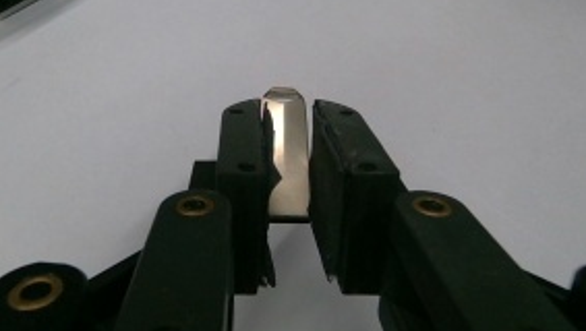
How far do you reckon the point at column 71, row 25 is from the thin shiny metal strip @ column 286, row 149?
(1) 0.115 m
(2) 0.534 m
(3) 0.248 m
(1)
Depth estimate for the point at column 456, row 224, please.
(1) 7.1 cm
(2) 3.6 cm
(1)
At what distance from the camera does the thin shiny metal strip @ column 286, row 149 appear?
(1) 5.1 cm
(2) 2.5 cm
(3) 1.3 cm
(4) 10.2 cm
(4)
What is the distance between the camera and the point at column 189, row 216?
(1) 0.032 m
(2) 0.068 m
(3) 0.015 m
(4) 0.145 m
(2)
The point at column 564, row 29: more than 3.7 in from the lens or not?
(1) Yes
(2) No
(1)
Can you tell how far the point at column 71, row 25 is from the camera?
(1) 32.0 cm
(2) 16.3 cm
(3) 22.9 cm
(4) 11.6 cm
(2)
